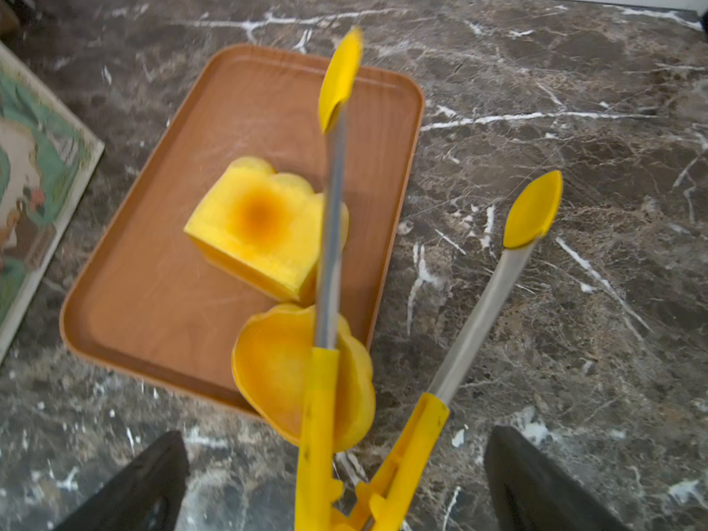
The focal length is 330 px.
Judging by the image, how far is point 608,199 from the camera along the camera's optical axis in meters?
0.287

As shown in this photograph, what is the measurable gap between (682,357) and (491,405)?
0.142 meters

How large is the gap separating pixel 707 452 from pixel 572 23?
0.396 metres

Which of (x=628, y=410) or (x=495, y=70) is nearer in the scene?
(x=628, y=410)

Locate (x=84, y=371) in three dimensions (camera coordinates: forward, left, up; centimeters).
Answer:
(22.4, 19.3, -7.0)

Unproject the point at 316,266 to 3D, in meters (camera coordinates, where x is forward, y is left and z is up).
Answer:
(0.204, 0.024, 0.000)

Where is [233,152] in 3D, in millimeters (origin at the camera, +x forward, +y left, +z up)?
(293, 111, 97)

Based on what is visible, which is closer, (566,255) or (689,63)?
(566,255)

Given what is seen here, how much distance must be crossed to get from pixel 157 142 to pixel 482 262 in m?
0.310

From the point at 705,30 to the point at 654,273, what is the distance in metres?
0.356

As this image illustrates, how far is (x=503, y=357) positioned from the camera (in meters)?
0.237

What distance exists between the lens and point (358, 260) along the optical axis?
0.256 meters

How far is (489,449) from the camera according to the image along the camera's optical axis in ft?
0.324

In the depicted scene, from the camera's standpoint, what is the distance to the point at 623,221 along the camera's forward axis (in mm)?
279

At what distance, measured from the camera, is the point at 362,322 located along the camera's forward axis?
0.239 metres

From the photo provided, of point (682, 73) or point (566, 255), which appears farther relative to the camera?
point (682, 73)

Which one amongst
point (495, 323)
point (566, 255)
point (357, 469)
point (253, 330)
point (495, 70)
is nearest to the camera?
point (253, 330)

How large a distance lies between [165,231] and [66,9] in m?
0.339

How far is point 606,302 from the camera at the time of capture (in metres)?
0.253

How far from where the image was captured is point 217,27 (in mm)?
362

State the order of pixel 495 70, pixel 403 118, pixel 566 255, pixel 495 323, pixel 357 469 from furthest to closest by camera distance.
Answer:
pixel 495 70 > pixel 403 118 > pixel 566 255 > pixel 495 323 > pixel 357 469

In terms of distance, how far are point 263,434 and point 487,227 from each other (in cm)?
22.5

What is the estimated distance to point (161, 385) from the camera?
210 mm
